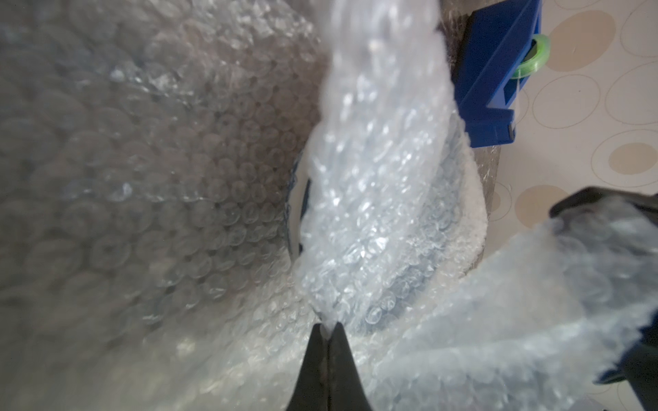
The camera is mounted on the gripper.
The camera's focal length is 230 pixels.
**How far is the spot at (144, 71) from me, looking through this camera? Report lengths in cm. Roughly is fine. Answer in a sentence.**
Looking through the camera, the spot at (144, 71) is about 8 cm away.

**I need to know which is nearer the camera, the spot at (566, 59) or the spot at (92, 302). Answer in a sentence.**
Between the spot at (566, 59) and the spot at (92, 302), the one that comes first in depth is the spot at (92, 302).

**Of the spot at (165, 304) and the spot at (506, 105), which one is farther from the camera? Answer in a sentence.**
Looking at the spot at (506, 105) and the spot at (165, 304), the one further back is the spot at (506, 105).

